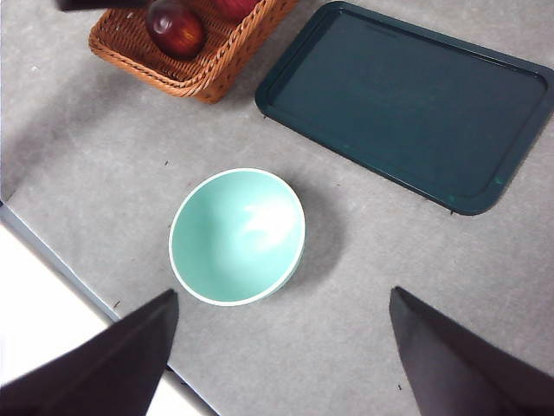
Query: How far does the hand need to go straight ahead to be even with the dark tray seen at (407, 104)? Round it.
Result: 12 in in the pointing direction.
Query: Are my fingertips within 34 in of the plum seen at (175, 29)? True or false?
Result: true
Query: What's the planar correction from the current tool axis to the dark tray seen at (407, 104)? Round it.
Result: It's 5 in to the right and 1 in up.
